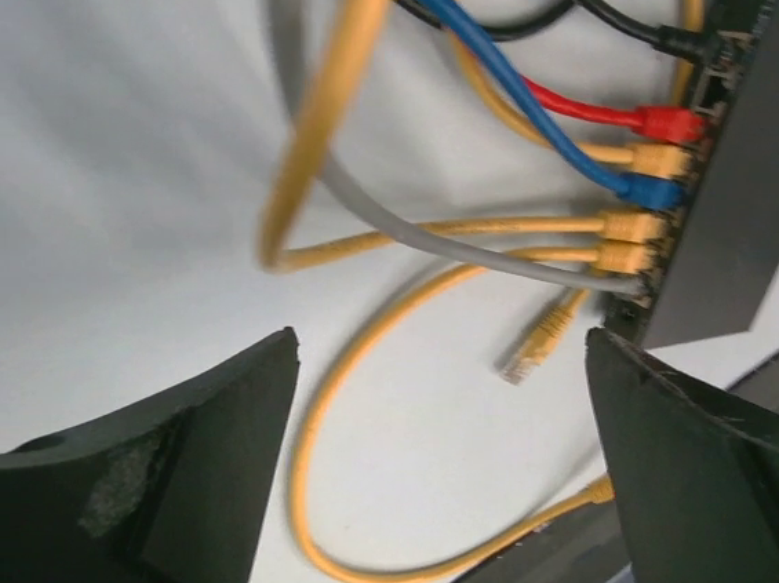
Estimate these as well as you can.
Q1. Grasp planning: width of the yellow plug at (655, 160)?
A1. 0.5 in

Q2. How far does the yellow plug at (655, 160) lie from the point of view of this shot?
A2. 8.2 in

